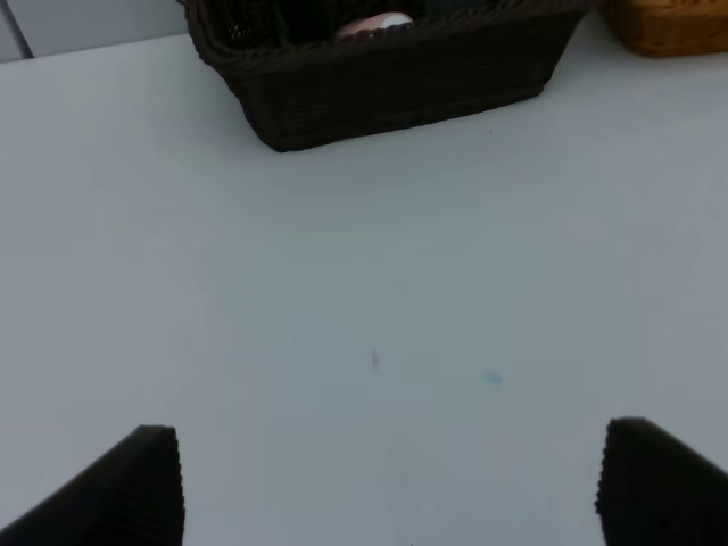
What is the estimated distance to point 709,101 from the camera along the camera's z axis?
53.4 centimetres

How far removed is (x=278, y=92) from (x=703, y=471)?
401mm

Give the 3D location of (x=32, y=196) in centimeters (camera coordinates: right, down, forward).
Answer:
(-23.7, -5.7, 49.0)

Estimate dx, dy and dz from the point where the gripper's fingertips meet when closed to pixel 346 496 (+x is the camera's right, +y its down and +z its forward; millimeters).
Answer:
(-15, 75, 210)

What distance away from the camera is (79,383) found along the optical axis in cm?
38.3

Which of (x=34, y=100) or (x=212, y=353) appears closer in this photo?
(x=212, y=353)

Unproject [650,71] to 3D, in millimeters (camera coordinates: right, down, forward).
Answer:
(226, -166, 563)

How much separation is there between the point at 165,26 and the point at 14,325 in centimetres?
33.6

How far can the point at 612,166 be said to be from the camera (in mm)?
489

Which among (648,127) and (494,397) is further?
(648,127)

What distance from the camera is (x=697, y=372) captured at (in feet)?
1.22

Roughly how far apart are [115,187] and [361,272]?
19.6 centimetres

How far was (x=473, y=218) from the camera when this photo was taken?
0.46 metres

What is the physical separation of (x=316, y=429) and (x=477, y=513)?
90 mm

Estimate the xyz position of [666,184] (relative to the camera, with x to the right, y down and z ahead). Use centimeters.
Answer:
(20.2, -6.3, 47.5)

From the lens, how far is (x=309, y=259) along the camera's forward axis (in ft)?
1.44

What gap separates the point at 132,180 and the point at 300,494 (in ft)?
0.90

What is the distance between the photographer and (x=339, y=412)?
1.195 feet

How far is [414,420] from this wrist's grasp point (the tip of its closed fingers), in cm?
24.1

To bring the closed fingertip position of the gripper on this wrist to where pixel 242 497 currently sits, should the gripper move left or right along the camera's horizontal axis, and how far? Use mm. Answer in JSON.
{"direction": "left", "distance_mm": 65}

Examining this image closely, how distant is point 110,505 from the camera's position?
0.309 ft

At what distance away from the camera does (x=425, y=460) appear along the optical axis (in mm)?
344

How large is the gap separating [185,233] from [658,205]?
1.030 feet

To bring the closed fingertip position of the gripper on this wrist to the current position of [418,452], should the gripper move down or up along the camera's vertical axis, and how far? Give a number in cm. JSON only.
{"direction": "down", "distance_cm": 5.8}
